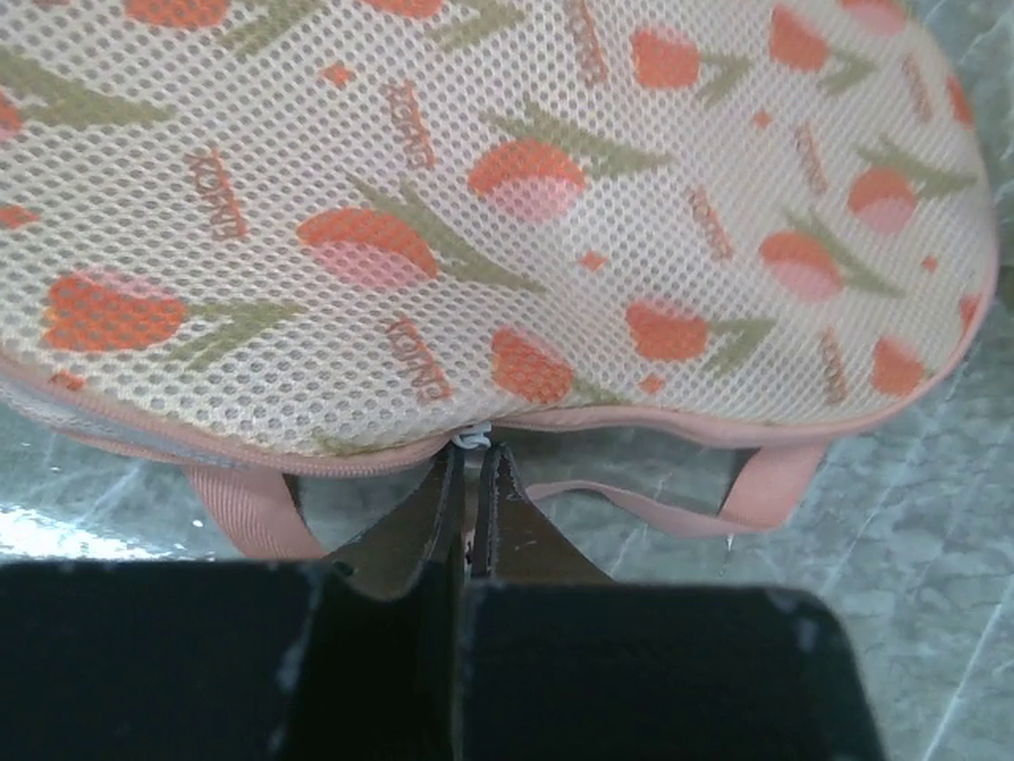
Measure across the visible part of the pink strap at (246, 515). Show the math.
Physical span ≈ 1.9 cm
Edge pixels: (222, 530), (288, 490)
Span in the image = √((288 - 222)² + (530 - 490)²) = 77 px
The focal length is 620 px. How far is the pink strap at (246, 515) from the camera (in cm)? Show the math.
Distance = focal length × physical span / span in the image = 620 × 1.9 / 77 = 15.3 cm
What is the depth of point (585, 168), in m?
0.160
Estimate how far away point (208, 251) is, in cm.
12.9
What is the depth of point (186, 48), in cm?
13.4
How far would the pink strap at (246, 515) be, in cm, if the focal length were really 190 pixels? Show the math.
Distance = focal length × physical span / span in the image = 190 × 1.9 / 77 = 4.7 cm
